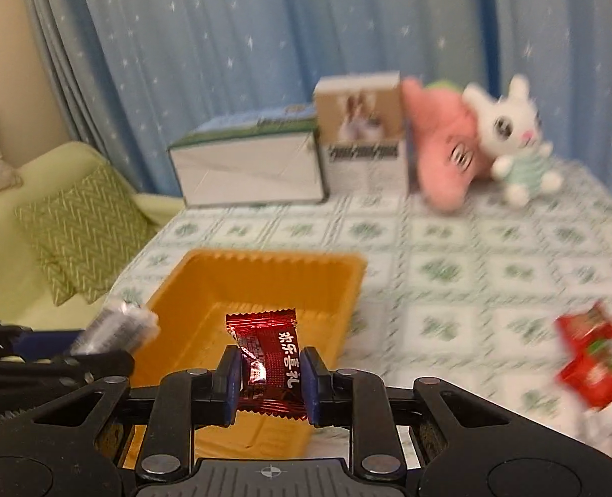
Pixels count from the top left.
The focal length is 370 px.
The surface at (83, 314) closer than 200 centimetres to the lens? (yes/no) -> Yes
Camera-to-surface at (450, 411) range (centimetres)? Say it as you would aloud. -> Seven centimetres
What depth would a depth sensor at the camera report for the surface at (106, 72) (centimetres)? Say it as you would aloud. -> One hundred nineteen centimetres
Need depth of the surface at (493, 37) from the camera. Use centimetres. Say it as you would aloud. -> Fifty-eight centimetres
